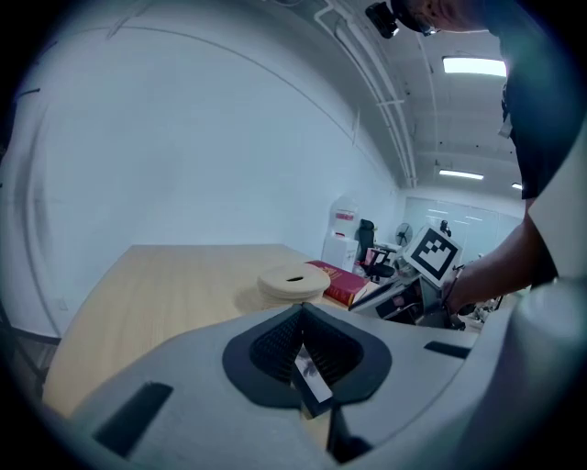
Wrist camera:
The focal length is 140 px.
What's the as-the-crow-flies distance from pixel (187,147) to pixel (344,179) in cm? 158.8
Calculate the distance from pixel (305,207) to pixel (210,172). (Unit: cm) 82.7
Depth of pixel (187,147) minus depth of pixel (181,296) in cm? 26.9
Determine the distance from pixel (304,121) to pixel (181,296). (Unit: cm) 144.5
What depth does the camera see pixel (305,207) at in cm? 126.5
From the camera's viewpoint, is pixel (304,121) closer in than pixel (210,172)? no
